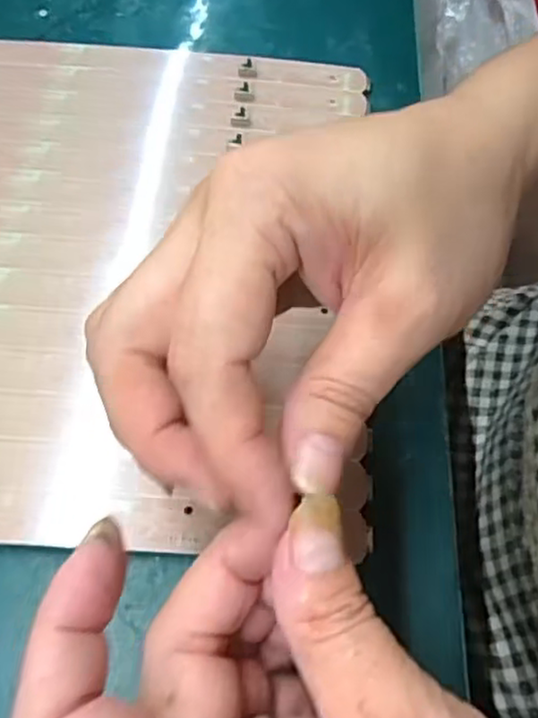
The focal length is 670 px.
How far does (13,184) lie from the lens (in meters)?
0.291

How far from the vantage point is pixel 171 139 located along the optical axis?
0.301 meters

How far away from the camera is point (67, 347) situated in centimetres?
25.4

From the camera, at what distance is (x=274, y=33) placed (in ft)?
1.142

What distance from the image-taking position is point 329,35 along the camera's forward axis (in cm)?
34.8

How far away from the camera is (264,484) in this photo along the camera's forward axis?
151 mm

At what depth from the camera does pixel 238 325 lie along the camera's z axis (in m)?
0.145

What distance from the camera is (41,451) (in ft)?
0.779

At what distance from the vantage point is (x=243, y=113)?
0.307 m
